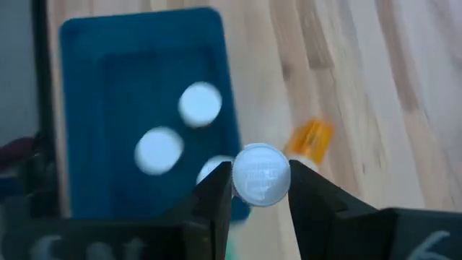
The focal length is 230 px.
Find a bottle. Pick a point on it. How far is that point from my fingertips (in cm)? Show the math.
Where the fingertips would meet: pixel (255, 170), depth ~ 10.9 cm
Bottle: pixel (260, 174), depth ~ 9.3 cm
Forward = object depth - fingertip depth = 9.3 - 10.9 = -1.6 cm
Right of the fingertips ~ 0.1 cm
Down from the fingertips ~ -0.1 cm
Distance = sqrt(forward**2 + right**2 + down**2) = sqrt((-1.6)**2 + 0.1**2 + (-0.1)**2) = 1.6 cm
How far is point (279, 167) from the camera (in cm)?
9.4
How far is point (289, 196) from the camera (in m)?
0.094
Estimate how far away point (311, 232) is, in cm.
7.5
